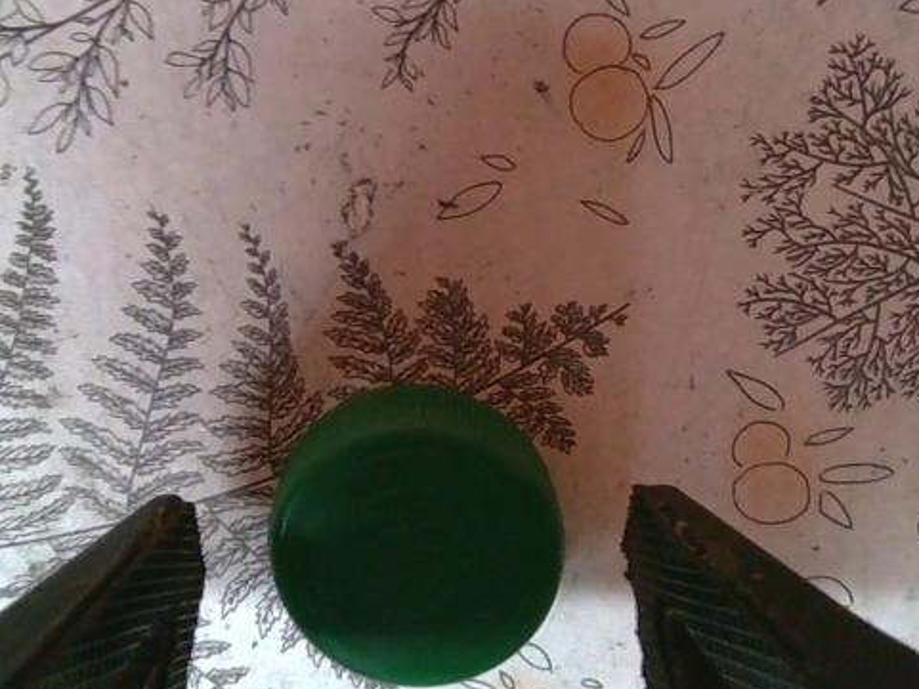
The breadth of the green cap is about four centimetres.
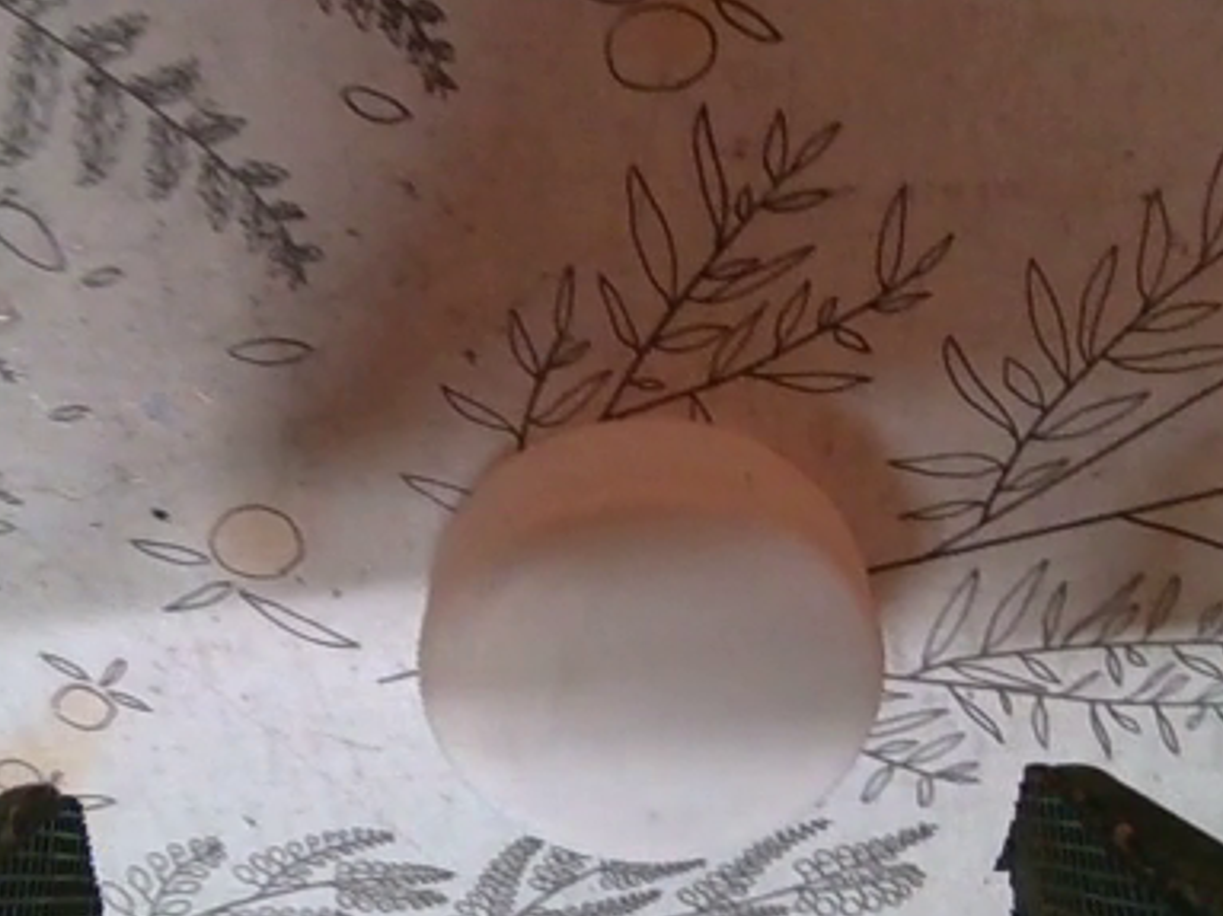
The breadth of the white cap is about four centimetres.
